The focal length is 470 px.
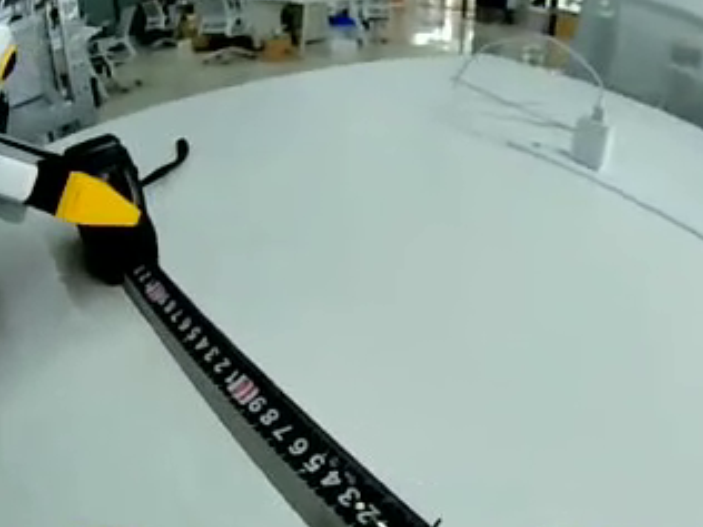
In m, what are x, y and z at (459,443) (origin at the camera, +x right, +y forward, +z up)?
(0.047, 0.188, -0.077)

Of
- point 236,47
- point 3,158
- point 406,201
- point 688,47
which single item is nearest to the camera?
point 3,158

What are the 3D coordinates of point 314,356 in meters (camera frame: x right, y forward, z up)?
(-0.018, 0.229, -0.046)

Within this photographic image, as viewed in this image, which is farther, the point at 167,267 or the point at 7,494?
the point at 167,267

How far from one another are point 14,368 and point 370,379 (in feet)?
0.660

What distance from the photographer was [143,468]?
0.567 feet

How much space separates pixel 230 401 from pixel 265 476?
39 millimetres

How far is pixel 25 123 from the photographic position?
101.9 cm

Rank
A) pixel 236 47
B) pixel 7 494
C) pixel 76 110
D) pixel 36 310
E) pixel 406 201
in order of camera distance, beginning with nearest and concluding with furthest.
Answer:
pixel 7 494 → pixel 36 310 → pixel 406 201 → pixel 76 110 → pixel 236 47

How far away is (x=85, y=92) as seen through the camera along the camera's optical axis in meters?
1.049

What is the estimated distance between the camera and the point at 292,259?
0.973 feet

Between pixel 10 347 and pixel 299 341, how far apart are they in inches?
7.06

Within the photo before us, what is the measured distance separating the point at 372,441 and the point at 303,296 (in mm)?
102

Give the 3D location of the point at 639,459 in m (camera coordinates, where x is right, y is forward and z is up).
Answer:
(0.135, 0.176, -0.088)

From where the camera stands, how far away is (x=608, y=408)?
20.1 cm

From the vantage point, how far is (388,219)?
13.26 inches

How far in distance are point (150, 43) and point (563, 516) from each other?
5718 mm

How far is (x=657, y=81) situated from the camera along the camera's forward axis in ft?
2.891

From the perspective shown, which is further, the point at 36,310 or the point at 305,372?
the point at 36,310

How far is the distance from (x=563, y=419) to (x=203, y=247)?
24.2 centimetres

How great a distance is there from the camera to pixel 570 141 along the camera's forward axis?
1.640 feet

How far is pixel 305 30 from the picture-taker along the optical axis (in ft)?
13.564

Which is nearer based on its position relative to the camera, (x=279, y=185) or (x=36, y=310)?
(x=36, y=310)
